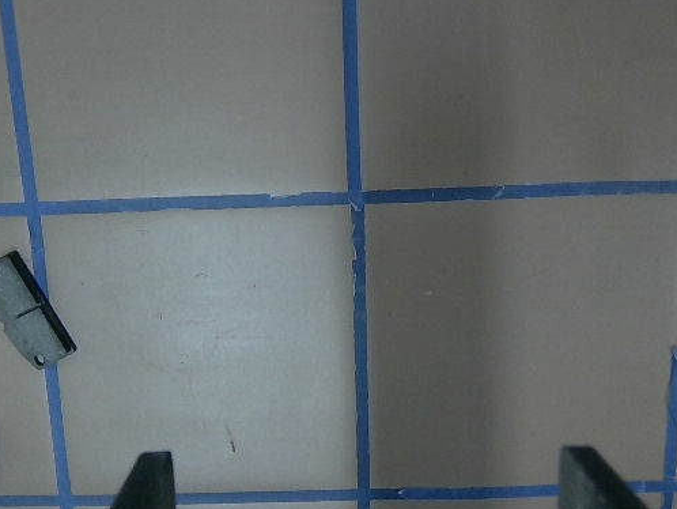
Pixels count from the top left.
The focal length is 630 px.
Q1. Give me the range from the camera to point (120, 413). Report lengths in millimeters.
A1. 492 mm.

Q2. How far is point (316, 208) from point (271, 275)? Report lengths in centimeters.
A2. 6.1 cm.

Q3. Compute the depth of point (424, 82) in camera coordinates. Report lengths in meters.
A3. 0.441 m.

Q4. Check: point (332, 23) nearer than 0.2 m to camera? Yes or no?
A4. No.

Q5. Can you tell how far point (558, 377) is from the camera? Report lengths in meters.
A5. 0.492 m.

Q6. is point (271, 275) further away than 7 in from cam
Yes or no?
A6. Yes.

